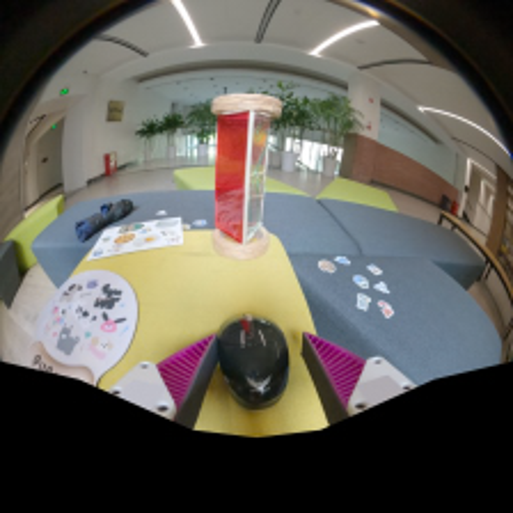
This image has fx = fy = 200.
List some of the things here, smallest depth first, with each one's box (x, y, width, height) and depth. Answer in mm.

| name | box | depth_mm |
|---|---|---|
| small sticker | [378, 300, 16, 18] | 312 |
| small sticker | [357, 293, 14, 18] | 323 |
| small sticker | [353, 275, 16, 14] | 378 |
| small sticker | [318, 259, 19, 14] | 411 |
| dark blue folded umbrella | [76, 199, 57, 44] | 499 |
| green bench | [174, 167, 133, 28] | 1030 |
| green bench | [316, 179, 82, 32] | 1119 |
| green potted plant | [311, 94, 51, 82] | 3165 |
| red fire extinguisher | [103, 151, 14, 25] | 3539 |
| green potted plant | [135, 117, 25, 46] | 4606 |
| green potted plant | [158, 112, 28, 46] | 4698 |
| green potted plant | [186, 101, 32, 55] | 4802 |

